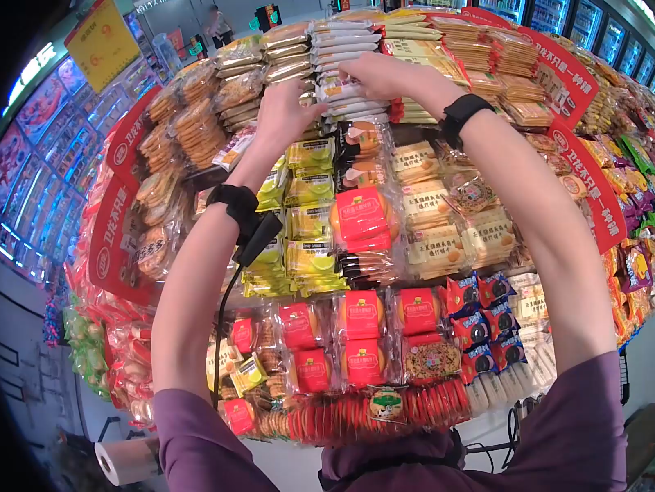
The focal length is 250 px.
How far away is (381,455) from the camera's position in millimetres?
327

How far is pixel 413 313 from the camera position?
36.0cm

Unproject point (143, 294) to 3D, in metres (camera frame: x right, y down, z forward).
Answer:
(-0.344, 0.084, 0.369)

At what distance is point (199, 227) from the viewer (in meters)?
0.222

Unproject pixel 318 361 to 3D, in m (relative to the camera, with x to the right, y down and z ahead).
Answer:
(-0.018, 0.177, 0.364)

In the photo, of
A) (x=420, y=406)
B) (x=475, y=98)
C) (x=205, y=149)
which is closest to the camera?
(x=475, y=98)

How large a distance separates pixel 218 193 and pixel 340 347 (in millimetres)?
281

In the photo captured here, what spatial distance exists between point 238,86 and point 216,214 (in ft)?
0.917

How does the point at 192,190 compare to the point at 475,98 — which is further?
the point at 192,190

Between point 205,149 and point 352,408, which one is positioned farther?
point 205,149

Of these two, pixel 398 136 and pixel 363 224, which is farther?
pixel 398 136

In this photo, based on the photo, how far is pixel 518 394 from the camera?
26.6 cm

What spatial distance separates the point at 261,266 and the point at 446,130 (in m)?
0.286

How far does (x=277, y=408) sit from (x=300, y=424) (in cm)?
7.3

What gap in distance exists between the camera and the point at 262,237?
0.286 meters

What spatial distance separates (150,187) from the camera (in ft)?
1.169

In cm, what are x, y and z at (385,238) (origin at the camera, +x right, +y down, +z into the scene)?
(6.4, -0.8, 27.7)

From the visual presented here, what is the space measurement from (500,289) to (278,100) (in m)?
0.427

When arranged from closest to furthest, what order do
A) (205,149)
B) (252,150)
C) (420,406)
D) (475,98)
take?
1. (475,98)
2. (252,150)
3. (420,406)
4. (205,149)

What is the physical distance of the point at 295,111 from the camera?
10.86 inches

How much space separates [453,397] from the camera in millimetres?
312

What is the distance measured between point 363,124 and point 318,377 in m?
0.399

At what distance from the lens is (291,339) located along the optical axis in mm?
379
